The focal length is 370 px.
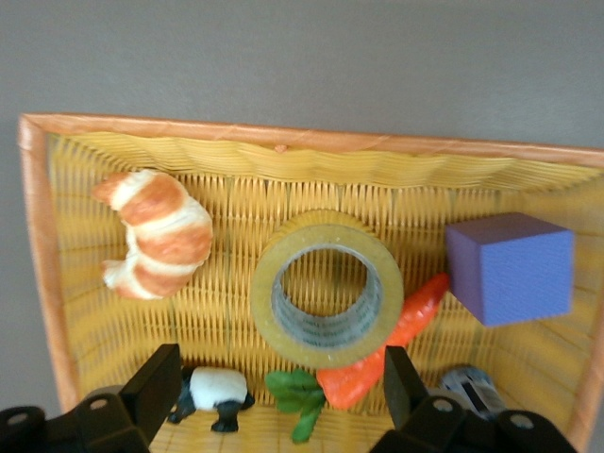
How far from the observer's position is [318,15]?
0.265m

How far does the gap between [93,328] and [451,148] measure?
0.964 feet

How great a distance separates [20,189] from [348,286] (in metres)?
0.282

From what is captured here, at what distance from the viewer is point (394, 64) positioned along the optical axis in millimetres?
274

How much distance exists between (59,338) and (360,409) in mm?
259

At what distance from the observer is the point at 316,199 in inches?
11.73

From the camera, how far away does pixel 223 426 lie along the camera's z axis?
31.1cm

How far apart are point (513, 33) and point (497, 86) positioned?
0.123ft

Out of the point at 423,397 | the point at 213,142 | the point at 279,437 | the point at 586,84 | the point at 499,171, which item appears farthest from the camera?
the point at 279,437

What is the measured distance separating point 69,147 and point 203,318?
0.552 feet

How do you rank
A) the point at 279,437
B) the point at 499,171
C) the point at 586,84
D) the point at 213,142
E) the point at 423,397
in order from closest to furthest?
the point at 423,397 < the point at 213,142 < the point at 499,171 < the point at 586,84 < the point at 279,437

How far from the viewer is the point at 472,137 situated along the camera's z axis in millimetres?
287

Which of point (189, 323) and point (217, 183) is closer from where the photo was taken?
point (217, 183)

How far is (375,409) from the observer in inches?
13.50

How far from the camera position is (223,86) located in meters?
0.277

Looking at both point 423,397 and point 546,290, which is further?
point 546,290

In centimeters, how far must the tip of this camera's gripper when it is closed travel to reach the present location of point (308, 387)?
17.8

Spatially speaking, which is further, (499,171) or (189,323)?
(189,323)

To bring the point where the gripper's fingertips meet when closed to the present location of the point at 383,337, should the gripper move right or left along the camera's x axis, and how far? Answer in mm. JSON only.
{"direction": "right", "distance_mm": 69}

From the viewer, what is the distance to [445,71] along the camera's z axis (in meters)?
0.275

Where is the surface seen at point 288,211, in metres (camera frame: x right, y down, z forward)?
(-0.014, -0.015, 0.299)

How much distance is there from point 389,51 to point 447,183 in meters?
0.109

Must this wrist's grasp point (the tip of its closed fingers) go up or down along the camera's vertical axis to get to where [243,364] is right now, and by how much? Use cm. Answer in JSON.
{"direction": "down", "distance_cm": 6.0}

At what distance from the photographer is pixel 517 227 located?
25.9 cm

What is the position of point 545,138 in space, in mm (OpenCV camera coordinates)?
(190, -73, 287)

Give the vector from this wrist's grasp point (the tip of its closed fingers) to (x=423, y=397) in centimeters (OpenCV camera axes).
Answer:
(4.7, -1.0, -5.1)

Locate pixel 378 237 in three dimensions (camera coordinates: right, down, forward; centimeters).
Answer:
(6.2, 0.6, 30.5)
